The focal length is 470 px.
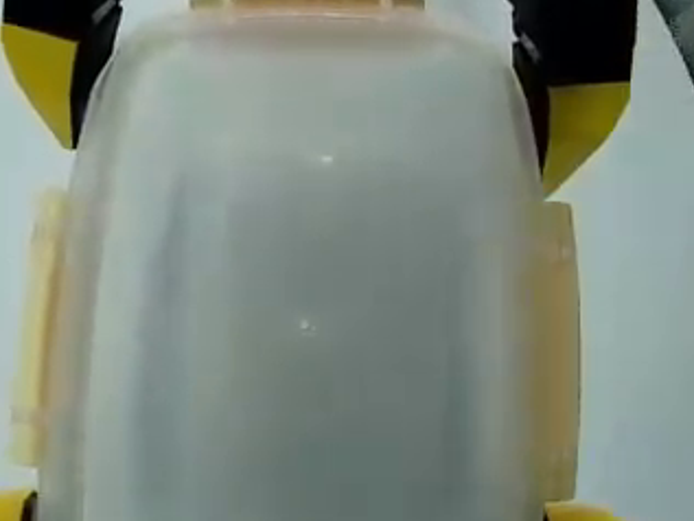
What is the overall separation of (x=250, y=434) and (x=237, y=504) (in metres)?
0.015

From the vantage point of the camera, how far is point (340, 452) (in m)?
0.086

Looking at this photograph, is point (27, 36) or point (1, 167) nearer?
point (27, 36)

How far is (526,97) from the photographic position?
98 mm

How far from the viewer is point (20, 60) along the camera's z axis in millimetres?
76

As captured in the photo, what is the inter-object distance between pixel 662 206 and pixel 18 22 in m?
0.240

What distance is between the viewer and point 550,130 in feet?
0.303

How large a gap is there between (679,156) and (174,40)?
229 mm

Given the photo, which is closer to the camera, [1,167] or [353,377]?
[353,377]

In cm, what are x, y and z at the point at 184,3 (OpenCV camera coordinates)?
(-7.6, -12.9, 19.5)

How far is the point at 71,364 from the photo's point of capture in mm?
88

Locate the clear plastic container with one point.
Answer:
(298, 338)

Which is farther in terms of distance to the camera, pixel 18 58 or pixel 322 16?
pixel 322 16

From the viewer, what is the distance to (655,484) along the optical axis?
0.477 ft

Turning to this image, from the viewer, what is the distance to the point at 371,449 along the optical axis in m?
0.087

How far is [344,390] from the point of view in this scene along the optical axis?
9.0 cm

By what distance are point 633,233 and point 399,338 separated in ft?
0.466

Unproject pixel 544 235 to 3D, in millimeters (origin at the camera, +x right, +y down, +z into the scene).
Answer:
(44, -6, 97)
